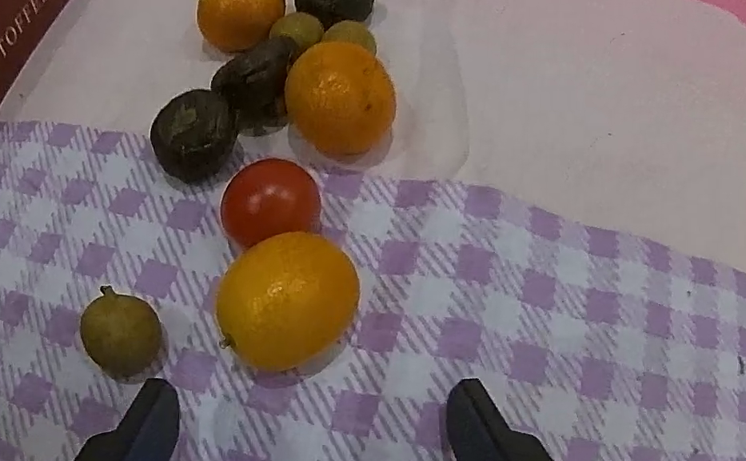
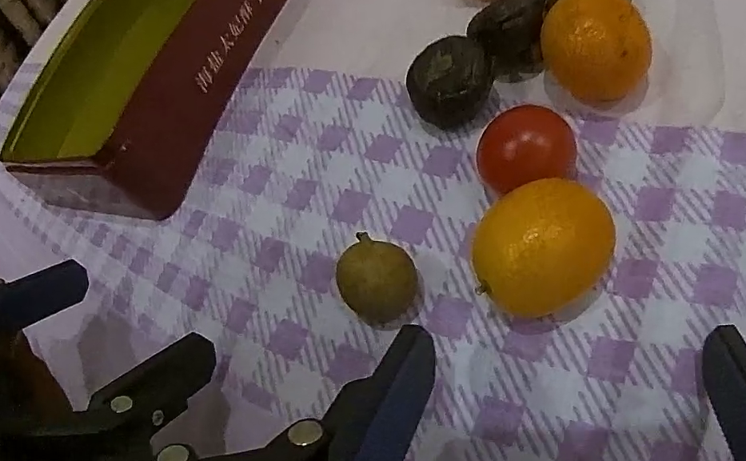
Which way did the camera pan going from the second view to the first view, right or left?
Right
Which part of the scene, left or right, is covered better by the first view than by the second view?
Right
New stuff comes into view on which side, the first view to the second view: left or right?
Left
